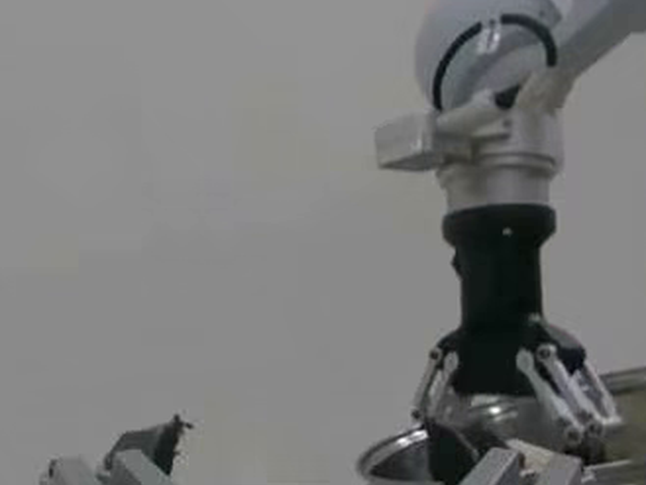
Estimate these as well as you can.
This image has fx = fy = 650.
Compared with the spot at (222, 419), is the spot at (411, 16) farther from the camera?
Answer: Yes
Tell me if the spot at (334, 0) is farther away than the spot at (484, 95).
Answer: Yes
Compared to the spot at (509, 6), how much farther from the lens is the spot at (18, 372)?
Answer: Approximately 23.6 centimeters.
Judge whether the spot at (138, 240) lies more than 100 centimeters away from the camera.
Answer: No
